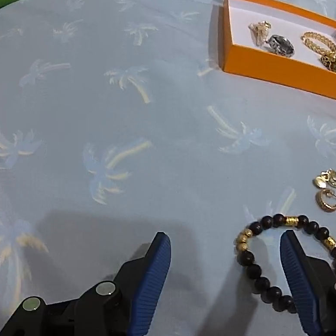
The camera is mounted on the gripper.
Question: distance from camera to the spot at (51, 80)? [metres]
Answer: The distance between the lens and the spot at (51, 80) is 0.210 m.

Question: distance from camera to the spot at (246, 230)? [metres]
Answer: The distance between the lens and the spot at (246, 230) is 0.138 m.

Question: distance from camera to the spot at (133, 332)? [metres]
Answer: The distance between the lens and the spot at (133, 332) is 0.067 m.

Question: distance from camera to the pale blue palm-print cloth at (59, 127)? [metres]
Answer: The distance between the lens and the pale blue palm-print cloth at (59, 127) is 0.178 m.

